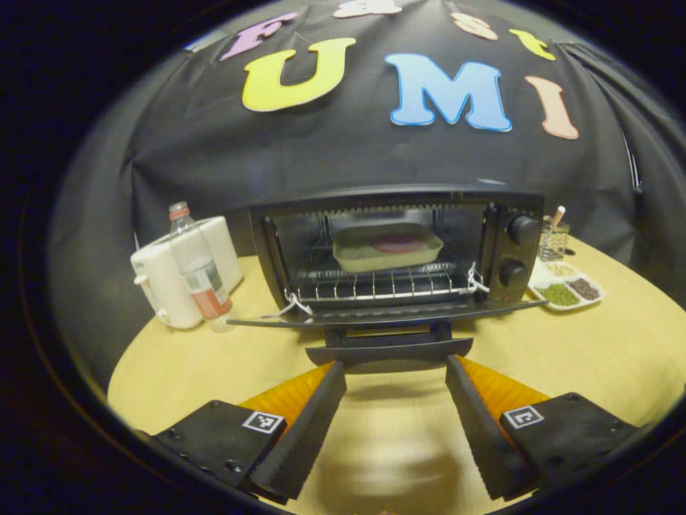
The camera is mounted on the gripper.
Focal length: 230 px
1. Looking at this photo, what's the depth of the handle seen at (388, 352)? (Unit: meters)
0.137 meters.
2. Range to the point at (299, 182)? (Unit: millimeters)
572 millimeters.
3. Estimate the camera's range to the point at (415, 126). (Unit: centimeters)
47.6 centimeters.
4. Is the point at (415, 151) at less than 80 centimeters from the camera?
Yes.
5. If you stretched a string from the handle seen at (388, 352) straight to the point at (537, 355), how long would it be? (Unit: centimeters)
21.8 centimeters.
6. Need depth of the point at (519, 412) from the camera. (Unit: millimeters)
48 millimeters.
